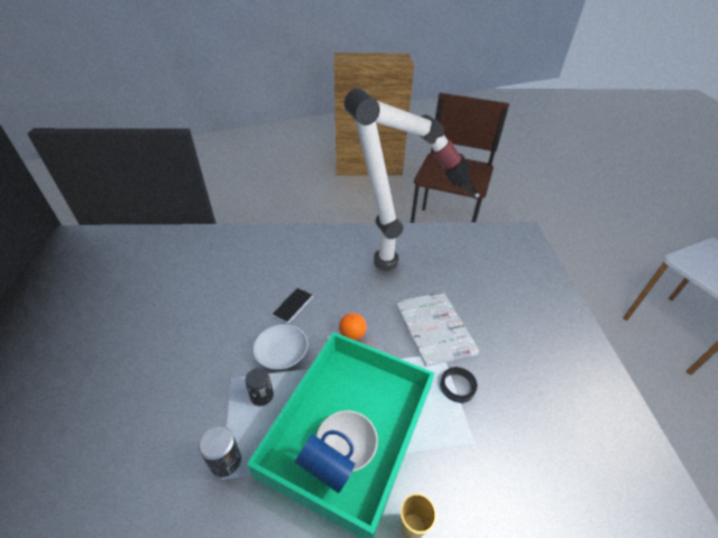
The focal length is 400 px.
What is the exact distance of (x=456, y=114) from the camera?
8.127ft

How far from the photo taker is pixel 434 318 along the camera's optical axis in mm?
1255

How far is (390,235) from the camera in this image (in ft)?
4.354

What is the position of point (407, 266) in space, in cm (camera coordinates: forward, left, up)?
(145.3, -17.7, 1.0)

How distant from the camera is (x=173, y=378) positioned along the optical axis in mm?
1103

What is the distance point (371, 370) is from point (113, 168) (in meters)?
1.672

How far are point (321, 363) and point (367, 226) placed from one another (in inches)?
27.20

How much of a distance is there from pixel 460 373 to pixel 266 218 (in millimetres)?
2123

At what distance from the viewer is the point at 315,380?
43.10 inches

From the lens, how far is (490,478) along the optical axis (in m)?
0.931

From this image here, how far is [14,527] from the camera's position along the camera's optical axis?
84.1 cm

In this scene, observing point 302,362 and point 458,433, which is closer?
point 458,433

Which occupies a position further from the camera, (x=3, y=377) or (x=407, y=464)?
(x=3, y=377)

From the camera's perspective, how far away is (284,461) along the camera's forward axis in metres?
0.945

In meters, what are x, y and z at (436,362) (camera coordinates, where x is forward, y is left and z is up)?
(1.146, -0.223, -0.268)

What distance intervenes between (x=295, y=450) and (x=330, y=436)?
3.46 inches

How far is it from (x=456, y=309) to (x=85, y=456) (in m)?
1.072

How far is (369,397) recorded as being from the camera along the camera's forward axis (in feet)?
3.505

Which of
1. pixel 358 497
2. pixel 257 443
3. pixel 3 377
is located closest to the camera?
pixel 358 497

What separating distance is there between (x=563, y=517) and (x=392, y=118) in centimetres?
104.4

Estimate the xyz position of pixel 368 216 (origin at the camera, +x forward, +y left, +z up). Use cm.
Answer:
(293.2, -7.0, 38.2)

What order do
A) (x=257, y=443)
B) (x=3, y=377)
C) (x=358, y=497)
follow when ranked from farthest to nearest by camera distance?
(x=3, y=377) → (x=257, y=443) → (x=358, y=497)

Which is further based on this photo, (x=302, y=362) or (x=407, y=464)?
(x=302, y=362)
